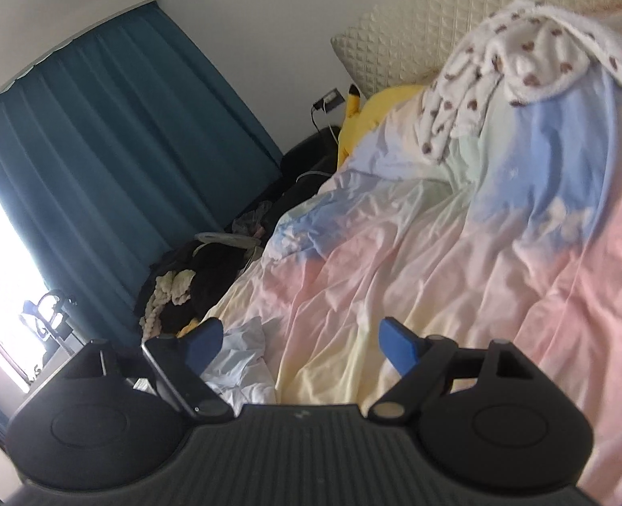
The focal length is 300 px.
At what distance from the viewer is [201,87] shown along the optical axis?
5.569 ft

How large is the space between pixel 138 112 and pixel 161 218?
0.694 meters

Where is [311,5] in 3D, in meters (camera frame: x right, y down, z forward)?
(0.015, -1.118, 1.020)

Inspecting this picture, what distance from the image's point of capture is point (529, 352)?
0.182 metres

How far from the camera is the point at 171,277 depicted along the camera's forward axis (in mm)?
1333

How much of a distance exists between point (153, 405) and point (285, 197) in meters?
1.220

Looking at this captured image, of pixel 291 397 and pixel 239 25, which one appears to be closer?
pixel 291 397

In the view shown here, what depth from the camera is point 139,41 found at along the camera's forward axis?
4.650ft

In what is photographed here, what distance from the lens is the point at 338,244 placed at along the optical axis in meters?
0.563

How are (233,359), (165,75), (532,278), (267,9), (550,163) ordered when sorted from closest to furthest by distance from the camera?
(532,278)
(550,163)
(233,359)
(267,9)
(165,75)

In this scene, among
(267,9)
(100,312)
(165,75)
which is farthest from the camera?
(165,75)

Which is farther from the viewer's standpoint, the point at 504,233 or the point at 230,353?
the point at 230,353

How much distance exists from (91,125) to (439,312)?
1919 millimetres

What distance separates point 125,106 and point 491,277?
1960 millimetres

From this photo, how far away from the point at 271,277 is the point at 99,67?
74.60 inches

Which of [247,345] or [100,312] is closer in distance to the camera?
[247,345]

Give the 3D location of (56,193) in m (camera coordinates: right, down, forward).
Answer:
(-1.409, -0.328, 1.199)

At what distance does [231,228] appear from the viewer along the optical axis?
1728mm

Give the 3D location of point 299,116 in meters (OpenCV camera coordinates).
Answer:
(-0.063, -0.808, 1.656)

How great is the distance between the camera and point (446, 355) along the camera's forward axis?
81 millimetres

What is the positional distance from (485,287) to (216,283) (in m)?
1.138

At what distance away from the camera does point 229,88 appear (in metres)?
1.794

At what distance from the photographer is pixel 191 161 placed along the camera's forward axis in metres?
1.667
